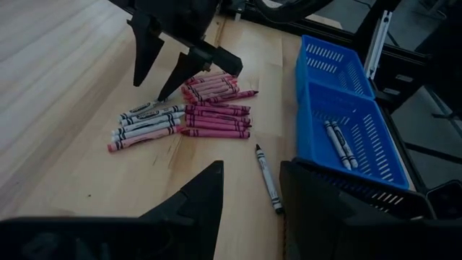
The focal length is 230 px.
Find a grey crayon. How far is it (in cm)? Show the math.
Pixel: (260, 155)
Opposite edges: (256, 145), (280, 213)
Size in the image = sqrt((280 - 256)^2 + (213 - 145)^2) = 72 px
Actual size: about 8.9 cm
Depth = focal length * actual size / size in the image = 230 * 8.9 / 72 = 28.4 cm
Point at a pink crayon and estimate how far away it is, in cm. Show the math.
Pixel: (118, 145)
Opposite edges: (107, 148), (182, 128)
Size in the image = sqrt((182 - 107)^2 + (148 - 128)^2) = 78 px
Actual size: about 8.8 cm
Depth = focal length * actual size / size in the image = 230 * 8.8 / 78 = 25.9 cm
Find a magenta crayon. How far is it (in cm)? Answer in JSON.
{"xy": [201, 133], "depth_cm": 29.7}
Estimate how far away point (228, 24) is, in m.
0.525
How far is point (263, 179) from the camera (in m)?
0.279
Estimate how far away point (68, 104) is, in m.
0.282
